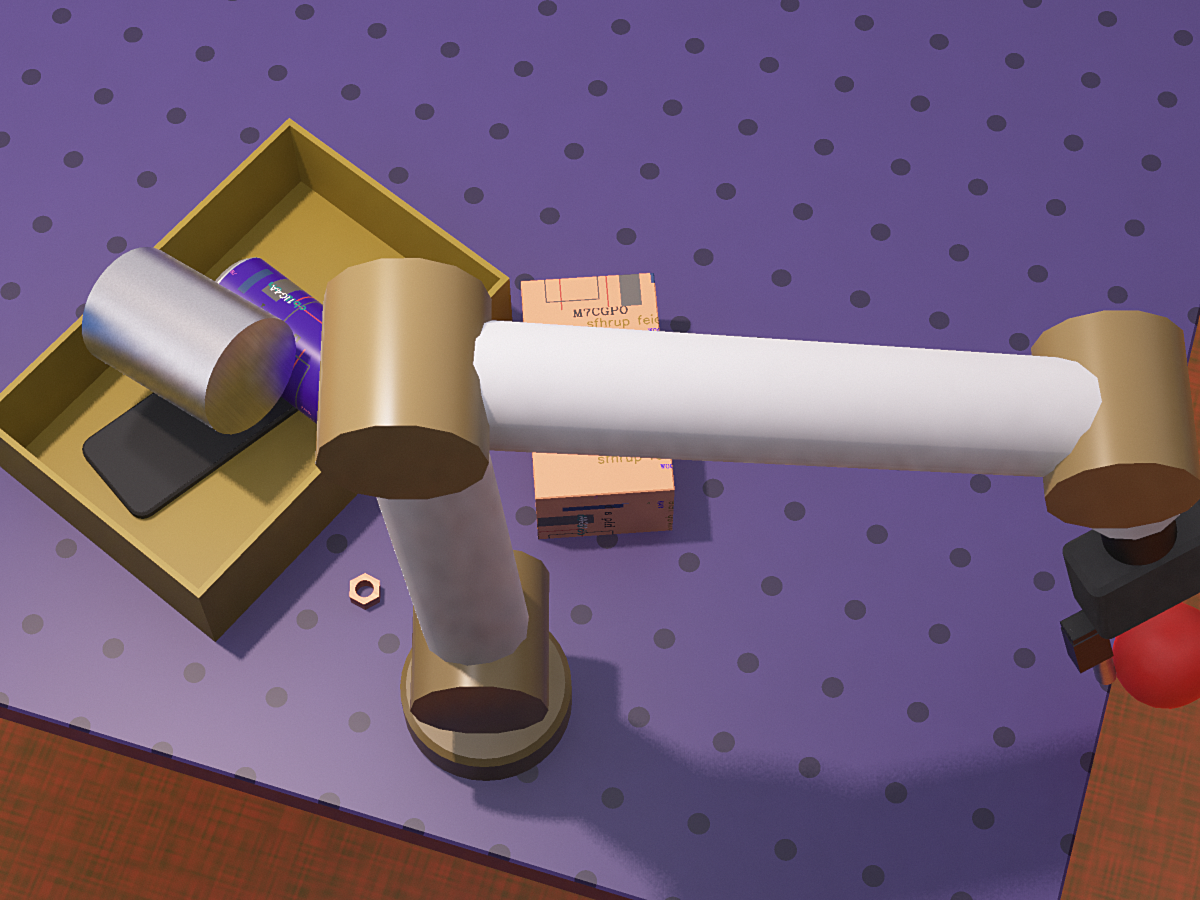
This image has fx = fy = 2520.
Can you tell if pixel (423, 477) is closer to the camera than the nut at (361, 583)?
Answer:
yes
i need the depth for the mug at (189, 339)
[m]
Answer:
around 1.59 m
Please tell me the depth of pixel (277, 325) as seen from the camera. [m]
Answer:
around 1.61 m
Give me the direct distance from pixel (219, 460) to the nut at (361, 583). [m]
Answer:
around 0.13 m
Compute the norm of the vector from pixel (7, 66) to pixel (423, 477). [m]
Answer:
around 0.78 m
